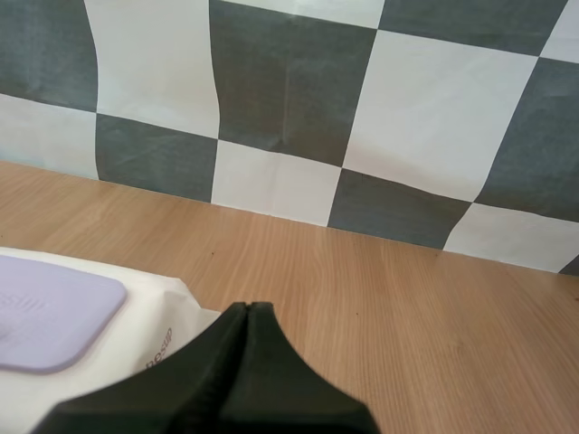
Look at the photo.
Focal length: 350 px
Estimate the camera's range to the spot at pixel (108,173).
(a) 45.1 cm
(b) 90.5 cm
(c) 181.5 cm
a
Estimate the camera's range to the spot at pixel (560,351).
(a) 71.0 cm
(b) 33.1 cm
b
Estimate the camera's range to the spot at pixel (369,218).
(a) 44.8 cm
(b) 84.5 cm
a
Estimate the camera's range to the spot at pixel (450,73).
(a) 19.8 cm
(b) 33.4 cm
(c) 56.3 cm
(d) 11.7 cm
b
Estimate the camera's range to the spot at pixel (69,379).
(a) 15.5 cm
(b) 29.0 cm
a
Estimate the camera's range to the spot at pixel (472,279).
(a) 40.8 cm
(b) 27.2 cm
a
